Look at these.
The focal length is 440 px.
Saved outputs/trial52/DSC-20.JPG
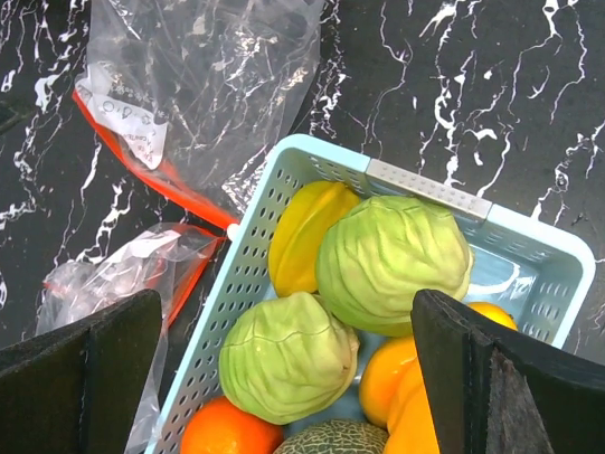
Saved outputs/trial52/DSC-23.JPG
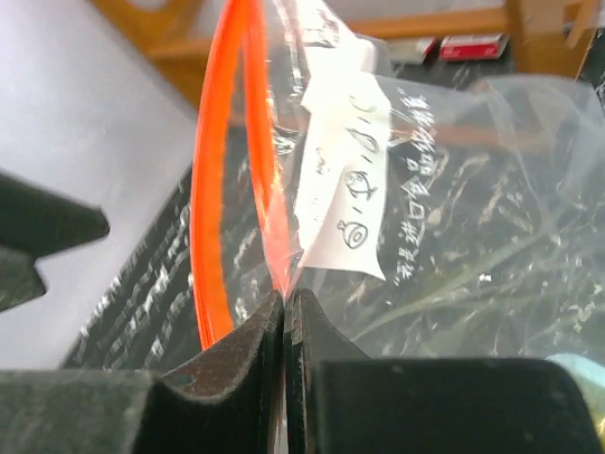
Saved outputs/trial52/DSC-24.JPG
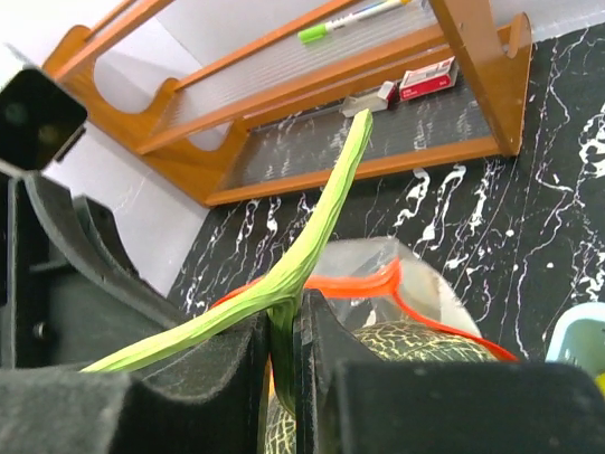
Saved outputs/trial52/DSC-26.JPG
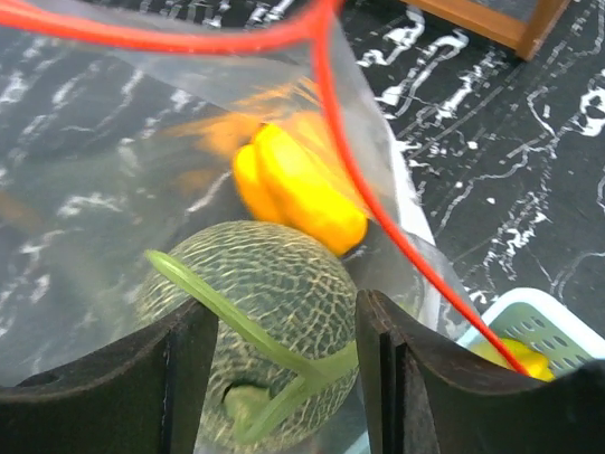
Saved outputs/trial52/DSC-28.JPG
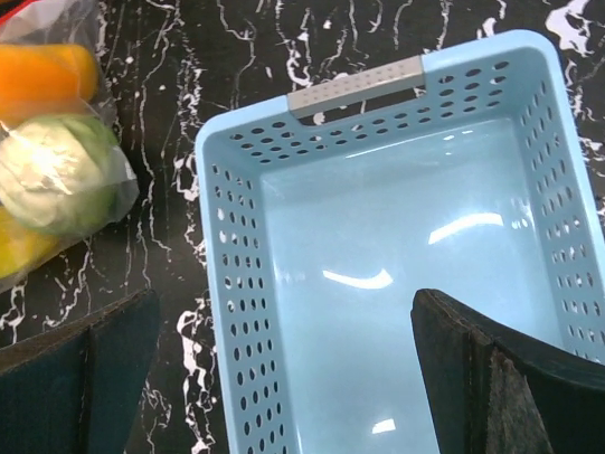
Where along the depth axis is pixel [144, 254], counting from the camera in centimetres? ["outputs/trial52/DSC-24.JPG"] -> around 70 centimetres
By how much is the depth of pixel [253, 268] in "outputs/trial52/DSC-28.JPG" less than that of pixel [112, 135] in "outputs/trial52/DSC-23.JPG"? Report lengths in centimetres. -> 33 centimetres
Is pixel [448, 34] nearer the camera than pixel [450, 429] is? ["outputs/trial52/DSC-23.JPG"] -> no
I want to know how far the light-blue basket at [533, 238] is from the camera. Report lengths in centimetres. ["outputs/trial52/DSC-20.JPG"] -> around 25 centimetres
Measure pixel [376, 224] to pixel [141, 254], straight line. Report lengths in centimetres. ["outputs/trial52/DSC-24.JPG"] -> around 39 centimetres
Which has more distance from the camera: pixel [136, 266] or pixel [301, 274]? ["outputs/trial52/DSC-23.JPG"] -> pixel [136, 266]
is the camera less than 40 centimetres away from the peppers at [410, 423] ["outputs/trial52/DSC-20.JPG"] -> yes
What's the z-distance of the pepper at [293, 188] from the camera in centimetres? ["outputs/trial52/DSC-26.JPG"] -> around 25 centimetres
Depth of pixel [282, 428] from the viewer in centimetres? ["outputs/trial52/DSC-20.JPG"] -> around 34 centimetres
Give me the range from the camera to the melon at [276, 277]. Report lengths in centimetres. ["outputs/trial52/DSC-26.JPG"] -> around 19 centimetres
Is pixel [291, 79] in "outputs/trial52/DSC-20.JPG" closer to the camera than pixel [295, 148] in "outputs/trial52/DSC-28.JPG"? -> no
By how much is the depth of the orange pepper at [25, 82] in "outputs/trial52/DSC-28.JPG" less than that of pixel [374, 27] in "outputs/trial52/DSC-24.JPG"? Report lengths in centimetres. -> 9 centimetres
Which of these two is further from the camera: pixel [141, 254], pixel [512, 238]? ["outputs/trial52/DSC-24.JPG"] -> pixel [141, 254]
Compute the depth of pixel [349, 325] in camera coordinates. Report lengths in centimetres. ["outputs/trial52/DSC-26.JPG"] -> around 19 centimetres
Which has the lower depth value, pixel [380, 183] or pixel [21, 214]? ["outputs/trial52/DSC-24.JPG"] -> pixel [21, 214]
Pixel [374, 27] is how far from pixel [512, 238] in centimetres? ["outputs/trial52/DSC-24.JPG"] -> around 23 centimetres
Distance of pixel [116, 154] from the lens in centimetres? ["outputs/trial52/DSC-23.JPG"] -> around 65 centimetres
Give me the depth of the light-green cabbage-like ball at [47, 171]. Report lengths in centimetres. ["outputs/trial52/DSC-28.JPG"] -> around 31 centimetres
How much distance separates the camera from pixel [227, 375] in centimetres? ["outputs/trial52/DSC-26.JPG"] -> around 17 centimetres
